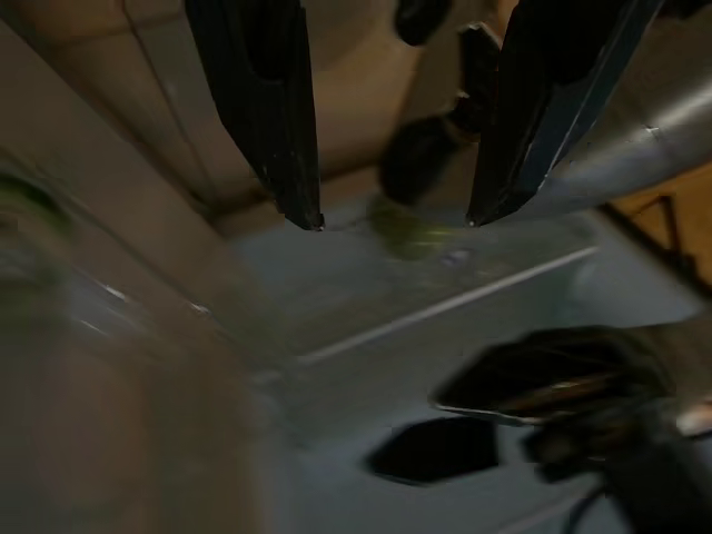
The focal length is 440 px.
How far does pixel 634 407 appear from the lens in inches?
6.75

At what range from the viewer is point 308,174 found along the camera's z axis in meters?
0.090

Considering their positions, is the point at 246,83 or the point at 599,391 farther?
the point at 599,391

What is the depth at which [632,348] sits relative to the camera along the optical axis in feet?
0.597

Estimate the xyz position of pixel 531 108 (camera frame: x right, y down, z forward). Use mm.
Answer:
(30, -28, 74)

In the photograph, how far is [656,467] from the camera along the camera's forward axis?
0.176m

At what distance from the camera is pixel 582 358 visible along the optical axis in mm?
163

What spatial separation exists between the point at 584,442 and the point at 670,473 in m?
0.031

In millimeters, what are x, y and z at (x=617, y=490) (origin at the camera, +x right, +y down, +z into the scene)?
(107, 87, 179)

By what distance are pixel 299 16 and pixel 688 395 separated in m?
0.226

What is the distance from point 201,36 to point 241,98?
1.0 cm

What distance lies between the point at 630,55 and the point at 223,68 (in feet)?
0.202

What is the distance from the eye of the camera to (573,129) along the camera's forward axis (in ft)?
0.239

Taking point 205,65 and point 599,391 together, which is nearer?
point 205,65

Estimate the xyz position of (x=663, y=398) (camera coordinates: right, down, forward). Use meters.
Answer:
(0.125, 0.050, 0.177)

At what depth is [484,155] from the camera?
0.093 meters

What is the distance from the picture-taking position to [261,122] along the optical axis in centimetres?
7.5

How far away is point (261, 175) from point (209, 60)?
0.023 meters

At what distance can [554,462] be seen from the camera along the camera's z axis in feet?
0.631

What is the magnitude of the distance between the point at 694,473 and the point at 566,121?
0.174 meters
